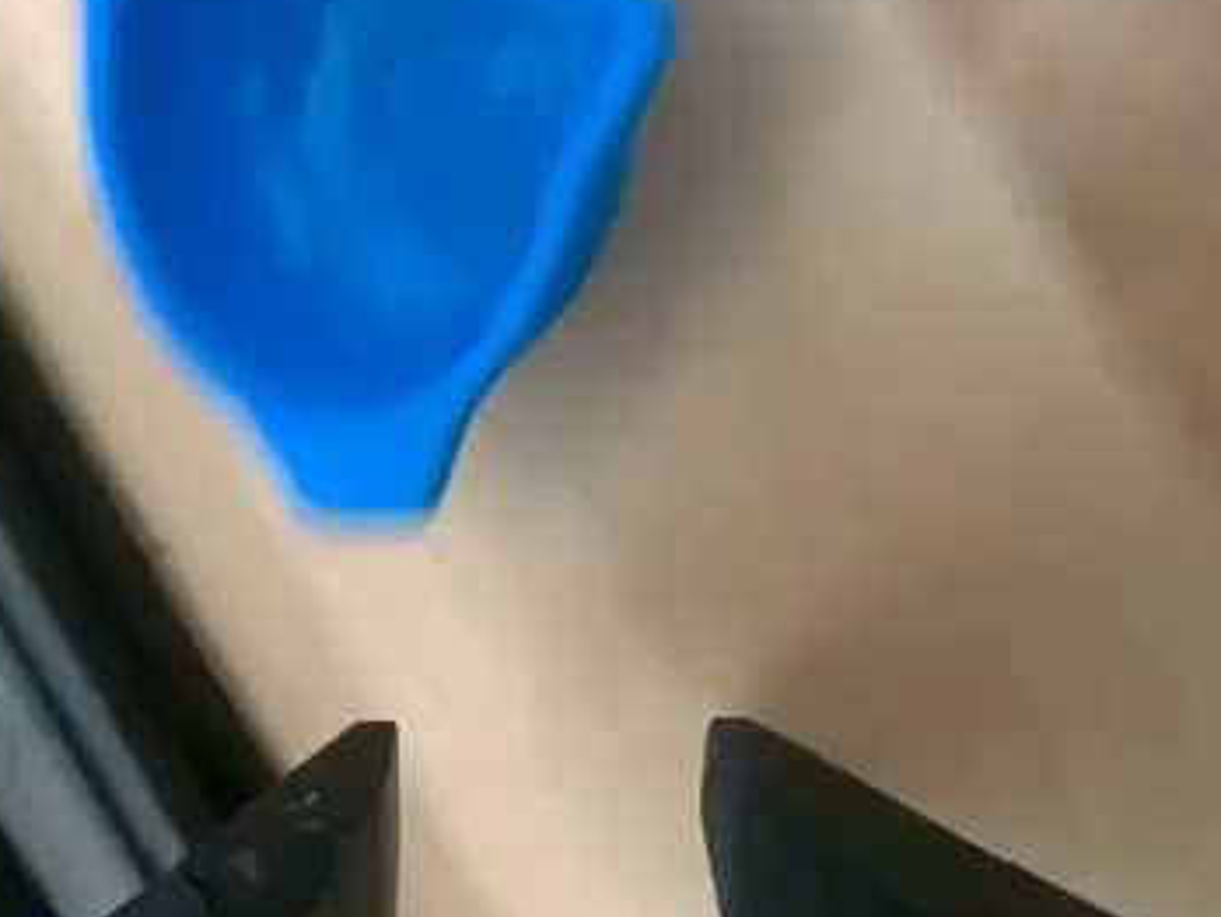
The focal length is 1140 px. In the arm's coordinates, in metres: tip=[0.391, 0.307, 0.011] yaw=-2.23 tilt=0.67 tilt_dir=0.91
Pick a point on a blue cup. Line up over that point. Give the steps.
Blue cup: at (365, 190)
Going straight down, the gripper lands at: (626, 742)
Offset right in the image ≈ -0.022 m
Offset up in the image ≈ 0.054 m
Image right, in the arm's axes = (cos(yaw), sin(yaw)) = (cos(-2.23), sin(-2.23)) = (-0.612, -0.790)
Image up, in the arm's axes = (-sin(yaw), cos(yaw)) = (0.790, -0.612)
Move = offset right × image right + offset up × image up = -0.022 × (-0.612, -0.790) + 0.054 × (0.790, -0.612) = (0.056, -0.016) m
Goal = tip + move = (0.391, 0.307) + (0.056, -0.016) = (0.447, 0.291) m
Length of the move = √(0.056² + (-0.016)²) = 0.058 m
Lined up before the move (within 0.02 m)? 0.058 ≥ 0.02, so no
